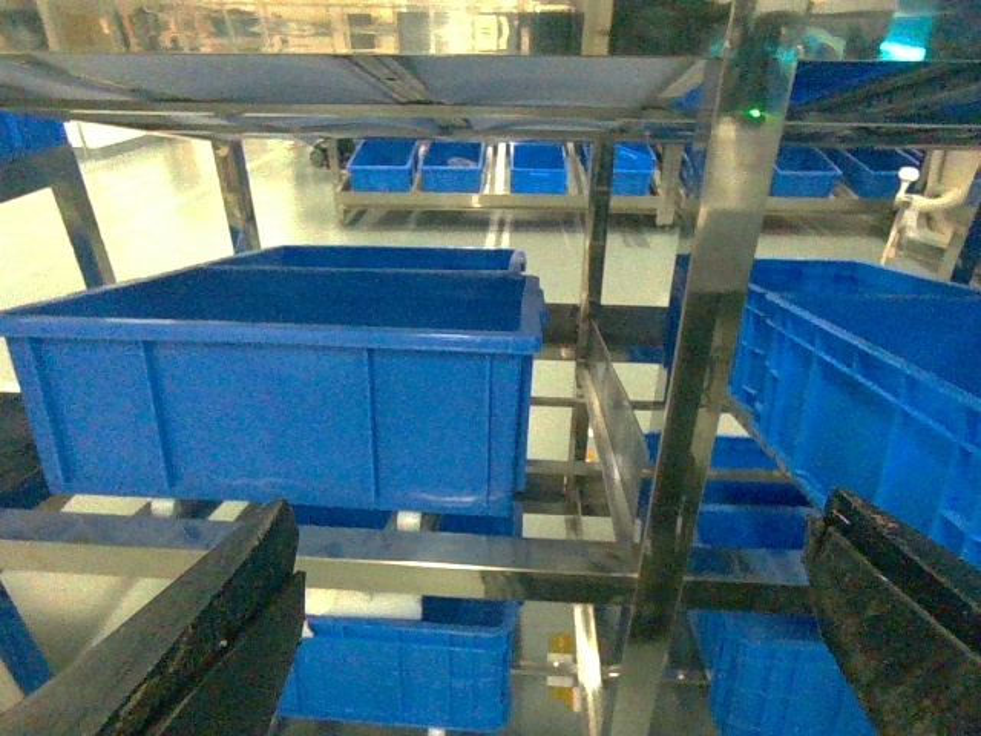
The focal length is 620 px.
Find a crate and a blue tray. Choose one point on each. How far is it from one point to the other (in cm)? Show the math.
Crate: at (318, 387), depth ≈ 51.3 cm
Blue tray: at (471, 256), depth ≈ 113.3 cm
Offset in the image plane ≈ 25.2 cm
Depth offset = 113.3 − 51.3 = 62.0 cm
Straight-line distance = √(offset in the image plane² + depth offset²) = √(25.2² + 62.0²) = 66.9 cm
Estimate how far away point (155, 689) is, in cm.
6.8
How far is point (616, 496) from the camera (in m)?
0.67
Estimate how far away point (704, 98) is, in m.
0.34
